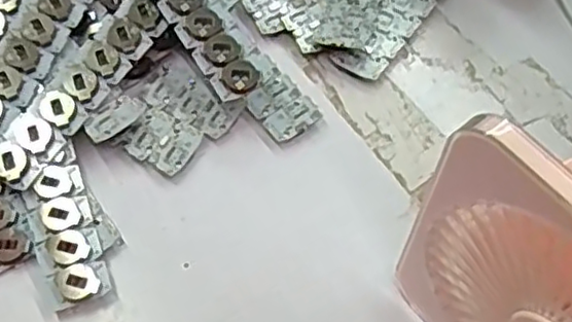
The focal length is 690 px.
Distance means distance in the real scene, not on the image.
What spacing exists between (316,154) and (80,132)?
0.120 m

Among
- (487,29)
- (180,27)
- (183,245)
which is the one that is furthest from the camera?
(487,29)

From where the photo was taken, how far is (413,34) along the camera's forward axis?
40.1cm

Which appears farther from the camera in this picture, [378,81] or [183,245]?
[378,81]

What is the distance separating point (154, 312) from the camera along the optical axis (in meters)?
0.315

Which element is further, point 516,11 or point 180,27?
point 516,11

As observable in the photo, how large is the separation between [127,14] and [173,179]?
97 mm

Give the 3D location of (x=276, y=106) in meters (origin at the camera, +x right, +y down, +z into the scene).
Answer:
(-0.005, -0.029, 0.370)

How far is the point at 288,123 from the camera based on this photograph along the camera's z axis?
1.198 ft

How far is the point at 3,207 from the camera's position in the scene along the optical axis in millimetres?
332

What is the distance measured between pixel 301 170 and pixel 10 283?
0.152 m

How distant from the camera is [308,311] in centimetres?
31.4

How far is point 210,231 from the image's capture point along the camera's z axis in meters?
0.334

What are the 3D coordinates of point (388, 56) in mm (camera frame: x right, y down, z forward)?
(56, -57, 390)

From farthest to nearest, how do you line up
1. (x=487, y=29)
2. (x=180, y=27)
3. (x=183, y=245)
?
(x=487, y=29), (x=180, y=27), (x=183, y=245)

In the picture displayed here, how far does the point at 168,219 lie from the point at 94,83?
8.1 cm

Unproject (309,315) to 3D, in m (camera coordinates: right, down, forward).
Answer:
(0.011, 0.071, 0.313)

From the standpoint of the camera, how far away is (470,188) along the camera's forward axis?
22.6 cm

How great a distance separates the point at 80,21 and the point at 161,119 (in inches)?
2.96

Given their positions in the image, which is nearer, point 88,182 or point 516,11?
point 88,182

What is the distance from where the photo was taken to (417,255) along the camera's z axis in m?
0.286

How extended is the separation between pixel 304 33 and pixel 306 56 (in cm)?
1.3

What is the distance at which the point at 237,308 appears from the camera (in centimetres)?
31.6
